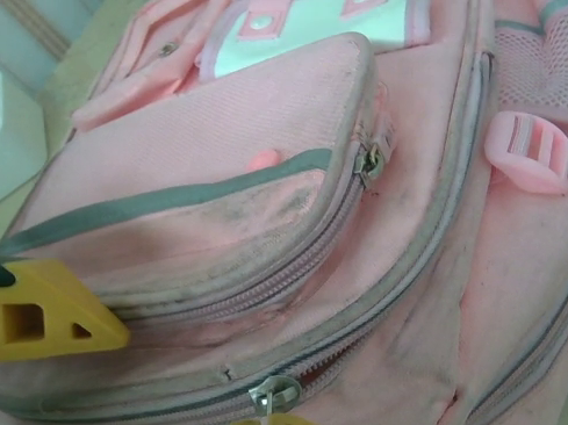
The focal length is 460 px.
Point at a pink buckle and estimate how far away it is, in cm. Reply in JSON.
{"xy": [526, 148], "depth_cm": 16.9}
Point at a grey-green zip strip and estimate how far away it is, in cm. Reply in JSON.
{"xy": [152, 200], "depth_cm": 16.7}
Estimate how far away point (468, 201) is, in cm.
16.0
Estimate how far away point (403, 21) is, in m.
0.209
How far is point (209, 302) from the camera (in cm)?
13.1
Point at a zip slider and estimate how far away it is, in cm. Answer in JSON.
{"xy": [279, 395], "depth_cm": 12.0}
